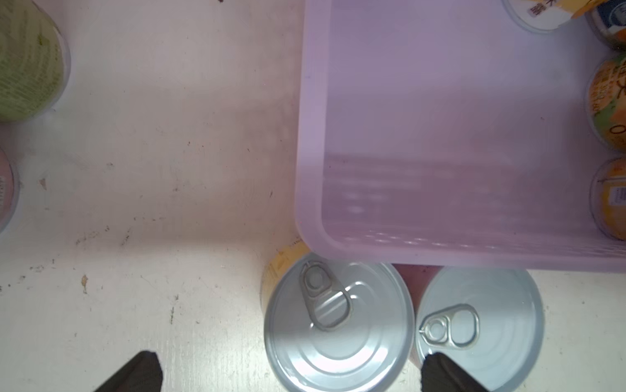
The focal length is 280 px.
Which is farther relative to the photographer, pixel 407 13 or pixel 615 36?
pixel 615 36

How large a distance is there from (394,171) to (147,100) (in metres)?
0.174

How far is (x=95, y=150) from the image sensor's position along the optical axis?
0.543ft

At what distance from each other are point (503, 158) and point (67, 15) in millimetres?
315

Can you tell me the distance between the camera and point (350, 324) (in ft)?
0.457

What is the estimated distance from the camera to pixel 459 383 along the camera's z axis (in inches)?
3.09

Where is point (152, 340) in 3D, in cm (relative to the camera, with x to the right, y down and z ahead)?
(-10.4, 8.7, 16.6)

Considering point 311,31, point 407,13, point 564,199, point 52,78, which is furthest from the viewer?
point 564,199

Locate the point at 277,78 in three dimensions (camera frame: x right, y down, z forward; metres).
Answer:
(-0.025, -0.075, 0.194)

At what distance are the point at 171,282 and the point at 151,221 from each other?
1.52 inches

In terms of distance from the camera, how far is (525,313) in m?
0.156

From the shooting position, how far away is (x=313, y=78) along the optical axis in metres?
0.115

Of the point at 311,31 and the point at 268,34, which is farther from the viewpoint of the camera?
the point at 268,34

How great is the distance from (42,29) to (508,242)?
326mm

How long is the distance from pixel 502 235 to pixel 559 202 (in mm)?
58

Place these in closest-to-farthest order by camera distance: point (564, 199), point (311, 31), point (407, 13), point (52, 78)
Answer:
1. point (311, 31)
2. point (52, 78)
3. point (407, 13)
4. point (564, 199)

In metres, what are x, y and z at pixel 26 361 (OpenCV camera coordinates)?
(-0.174, 0.094, 0.150)

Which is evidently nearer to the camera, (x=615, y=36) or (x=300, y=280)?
(x=300, y=280)

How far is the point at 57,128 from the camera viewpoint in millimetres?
161

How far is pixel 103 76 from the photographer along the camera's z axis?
0.554 feet

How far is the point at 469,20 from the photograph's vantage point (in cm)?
22.9

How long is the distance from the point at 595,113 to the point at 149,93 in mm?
338

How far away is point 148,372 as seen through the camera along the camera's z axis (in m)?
0.089
